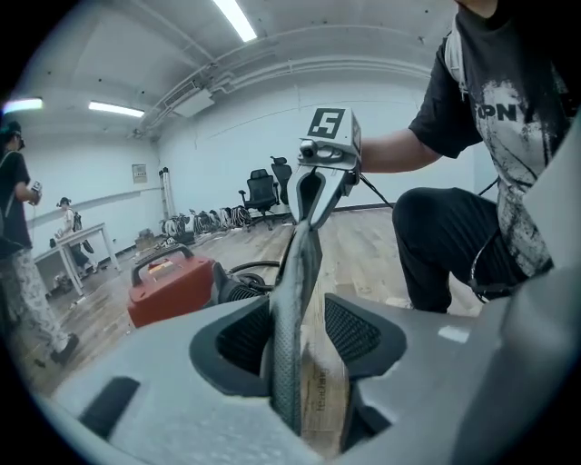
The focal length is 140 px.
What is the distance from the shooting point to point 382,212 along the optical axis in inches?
81.41

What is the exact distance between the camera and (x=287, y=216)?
8.685ft

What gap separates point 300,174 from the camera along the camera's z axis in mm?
222

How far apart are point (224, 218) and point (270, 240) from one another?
166.8 centimetres

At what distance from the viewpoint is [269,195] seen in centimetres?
243.4

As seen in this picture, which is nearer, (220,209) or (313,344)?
(313,344)

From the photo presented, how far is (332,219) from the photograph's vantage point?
2072 millimetres

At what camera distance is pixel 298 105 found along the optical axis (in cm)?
208.2

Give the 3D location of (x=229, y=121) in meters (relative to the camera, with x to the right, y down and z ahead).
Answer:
(-1.426, -2.380, 2.354)

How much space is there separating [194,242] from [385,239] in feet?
8.56

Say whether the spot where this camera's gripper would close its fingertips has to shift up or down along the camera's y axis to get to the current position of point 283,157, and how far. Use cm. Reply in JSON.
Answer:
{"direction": "up", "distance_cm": 135.8}

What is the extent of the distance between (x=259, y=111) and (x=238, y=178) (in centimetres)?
148.0

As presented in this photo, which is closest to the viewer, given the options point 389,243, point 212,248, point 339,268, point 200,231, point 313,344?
point 313,344

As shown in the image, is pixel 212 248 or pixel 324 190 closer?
pixel 324 190

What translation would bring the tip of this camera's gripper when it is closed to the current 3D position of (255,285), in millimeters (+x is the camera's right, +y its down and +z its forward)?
(-224, 258, 604)

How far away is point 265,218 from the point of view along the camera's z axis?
2.27 meters

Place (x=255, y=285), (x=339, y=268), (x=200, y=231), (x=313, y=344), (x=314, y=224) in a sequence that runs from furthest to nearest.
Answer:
(x=200, y=231) → (x=339, y=268) → (x=255, y=285) → (x=313, y=344) → (x=314, y=224)

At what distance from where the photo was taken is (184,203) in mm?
3134

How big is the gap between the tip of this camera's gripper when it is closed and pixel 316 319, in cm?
51.9

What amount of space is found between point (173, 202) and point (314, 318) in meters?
4.68

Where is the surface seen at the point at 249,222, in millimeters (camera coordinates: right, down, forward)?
(-898, -155, 2634)

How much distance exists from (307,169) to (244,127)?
3.13 m

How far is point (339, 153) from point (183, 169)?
4.28 m

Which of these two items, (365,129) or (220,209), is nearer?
(365,129)

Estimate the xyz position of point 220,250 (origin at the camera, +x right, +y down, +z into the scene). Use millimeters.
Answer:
(-885, 244, 1503)

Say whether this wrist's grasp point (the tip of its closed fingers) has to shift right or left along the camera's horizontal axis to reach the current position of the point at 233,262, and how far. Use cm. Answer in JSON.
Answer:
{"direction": "left", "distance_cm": 55.8}

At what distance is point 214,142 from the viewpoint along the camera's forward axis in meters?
2.54
